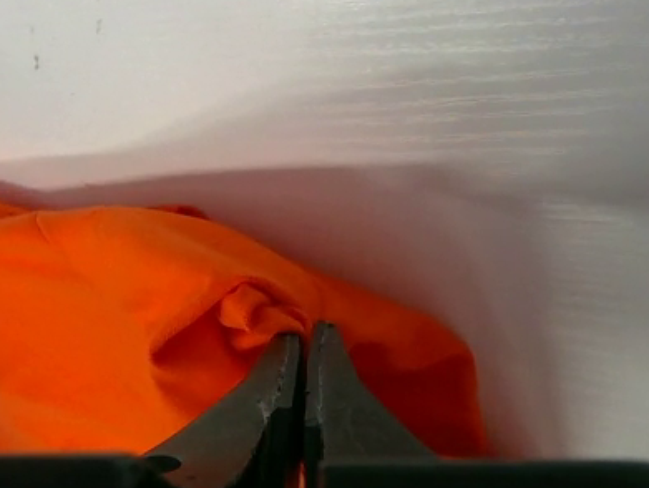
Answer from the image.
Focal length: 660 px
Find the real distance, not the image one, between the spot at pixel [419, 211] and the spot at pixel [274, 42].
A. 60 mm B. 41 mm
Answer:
A.
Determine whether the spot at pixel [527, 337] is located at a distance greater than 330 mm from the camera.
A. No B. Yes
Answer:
A.
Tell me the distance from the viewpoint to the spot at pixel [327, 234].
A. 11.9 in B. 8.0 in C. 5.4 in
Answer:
B.
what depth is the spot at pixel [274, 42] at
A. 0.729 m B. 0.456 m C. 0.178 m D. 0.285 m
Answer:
C.
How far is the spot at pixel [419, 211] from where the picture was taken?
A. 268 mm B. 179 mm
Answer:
B.
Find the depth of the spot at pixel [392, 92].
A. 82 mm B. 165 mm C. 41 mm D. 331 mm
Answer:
B.
